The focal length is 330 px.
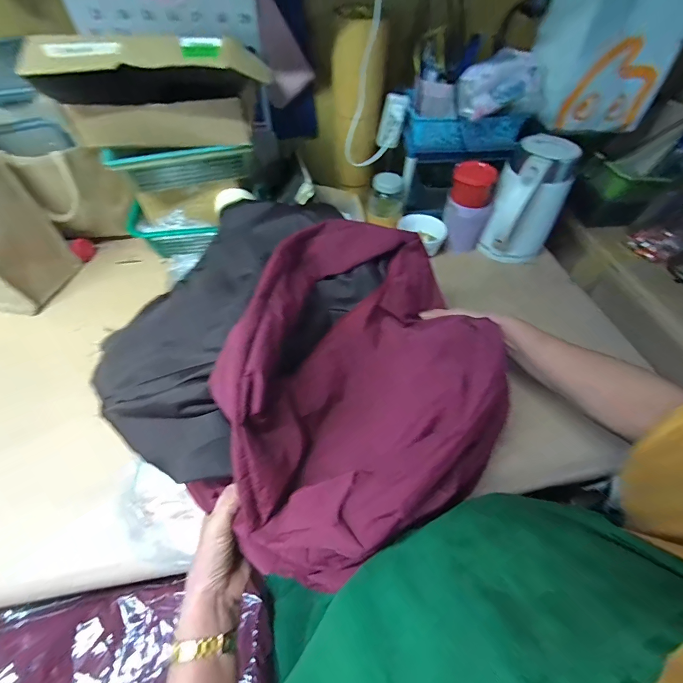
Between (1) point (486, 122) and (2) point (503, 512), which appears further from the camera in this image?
(1) point (486, 122)

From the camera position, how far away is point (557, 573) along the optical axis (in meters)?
0.20

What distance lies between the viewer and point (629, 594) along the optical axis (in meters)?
0.18

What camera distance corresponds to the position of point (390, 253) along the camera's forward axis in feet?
1.42

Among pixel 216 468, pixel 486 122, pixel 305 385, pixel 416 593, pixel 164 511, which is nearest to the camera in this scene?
pixel 416 593

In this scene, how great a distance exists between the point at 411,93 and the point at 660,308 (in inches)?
28.11

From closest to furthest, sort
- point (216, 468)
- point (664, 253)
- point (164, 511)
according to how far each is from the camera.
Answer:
point (216, 468)
point (164, 511)
point (664, 253)

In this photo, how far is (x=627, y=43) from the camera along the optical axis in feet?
1.78

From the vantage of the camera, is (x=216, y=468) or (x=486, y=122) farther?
(x=486, y=122)

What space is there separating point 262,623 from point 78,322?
612 millimetres

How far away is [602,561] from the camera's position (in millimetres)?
200

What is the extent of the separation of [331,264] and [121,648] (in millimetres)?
588

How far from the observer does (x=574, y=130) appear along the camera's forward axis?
783 mm

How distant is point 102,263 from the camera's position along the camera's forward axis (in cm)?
70.0

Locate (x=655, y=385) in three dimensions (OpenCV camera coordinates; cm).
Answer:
(34.3, 4.8, 35.8)

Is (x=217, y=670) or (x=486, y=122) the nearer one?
(x=217, y=670)

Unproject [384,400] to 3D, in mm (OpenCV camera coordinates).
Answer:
(51, 71, 391)

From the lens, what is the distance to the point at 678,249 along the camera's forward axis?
81.2 centimetres

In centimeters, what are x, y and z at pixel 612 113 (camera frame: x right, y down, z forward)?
(58.6, -49.3, 70.8)

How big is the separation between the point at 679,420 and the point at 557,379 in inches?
4.79

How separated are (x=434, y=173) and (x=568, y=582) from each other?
93.6 cm

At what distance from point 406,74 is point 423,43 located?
0.172ft

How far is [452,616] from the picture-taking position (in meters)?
0.20
